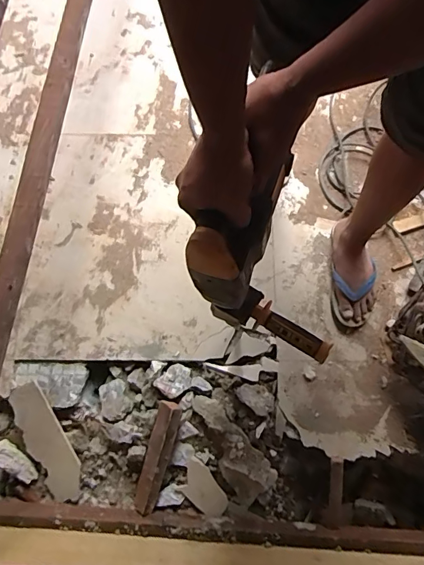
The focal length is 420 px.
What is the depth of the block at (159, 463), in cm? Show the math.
Edge pixels: (172, 402), (141, 515)
Real size ≈ 24.9 cm
Size in the image = √((172 − 141)² + (515 − 402)²) = 117 px
Depth = focal length × real size ÷ size in the image = 420 × 24.9 ÷ 117 = 89.4 cm
